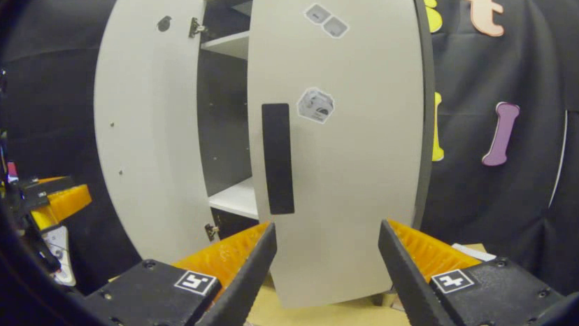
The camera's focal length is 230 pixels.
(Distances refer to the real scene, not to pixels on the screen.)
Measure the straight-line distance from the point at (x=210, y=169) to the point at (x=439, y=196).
14.0 inches

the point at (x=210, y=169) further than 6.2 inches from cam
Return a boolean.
true

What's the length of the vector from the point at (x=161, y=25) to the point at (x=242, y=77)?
5.7 inches

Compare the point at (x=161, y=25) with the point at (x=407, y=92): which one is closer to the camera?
the point at (x=407, y=92)

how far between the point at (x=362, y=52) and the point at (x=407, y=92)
1.5 inches

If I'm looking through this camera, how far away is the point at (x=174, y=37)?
6.4 inches

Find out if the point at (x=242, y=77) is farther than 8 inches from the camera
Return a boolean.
true

